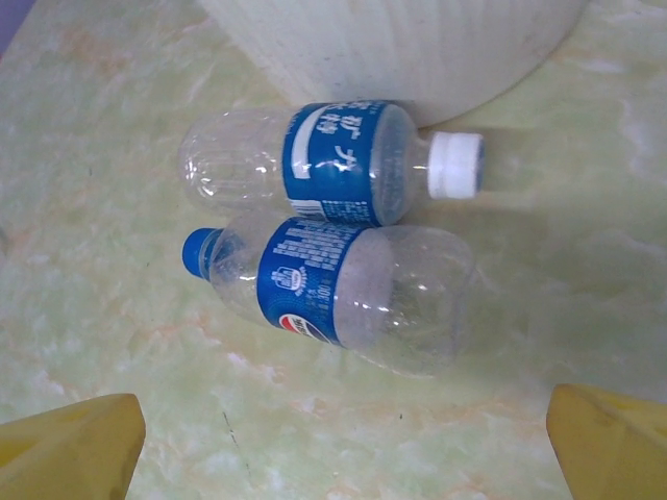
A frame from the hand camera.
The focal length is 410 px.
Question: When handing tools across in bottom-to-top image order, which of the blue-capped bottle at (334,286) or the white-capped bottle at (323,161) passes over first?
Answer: the blue-capped bottle

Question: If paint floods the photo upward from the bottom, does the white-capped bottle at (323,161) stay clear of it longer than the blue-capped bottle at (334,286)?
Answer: yes

